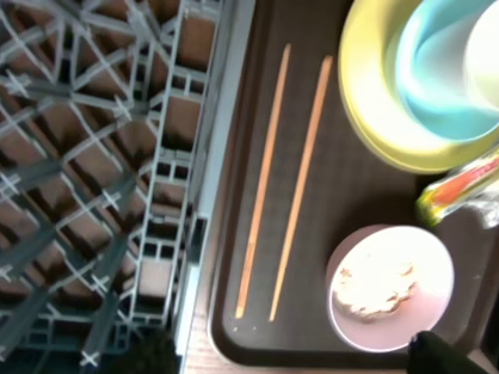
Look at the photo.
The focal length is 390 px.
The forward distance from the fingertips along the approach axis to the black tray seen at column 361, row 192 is 10.4 in.
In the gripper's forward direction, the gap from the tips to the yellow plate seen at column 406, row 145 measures 10.9 in.
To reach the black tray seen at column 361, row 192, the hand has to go right.
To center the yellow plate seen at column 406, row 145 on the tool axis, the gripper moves 4.3 in right and 1.0 in down.
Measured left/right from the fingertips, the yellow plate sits 4.3 in right.
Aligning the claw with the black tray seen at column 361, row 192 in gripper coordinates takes 2.7 in right and 2.7 in down.
